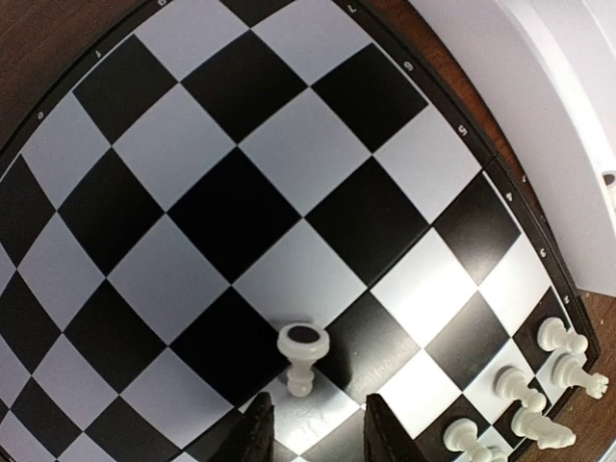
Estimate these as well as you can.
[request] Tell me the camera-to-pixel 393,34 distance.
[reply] roughly 104 mm
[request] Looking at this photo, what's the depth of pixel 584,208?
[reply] roughly 108 mm
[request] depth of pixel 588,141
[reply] roughly 91 mm
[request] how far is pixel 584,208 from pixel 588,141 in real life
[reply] roughly 32 mm
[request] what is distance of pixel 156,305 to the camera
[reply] roughly 97 mm
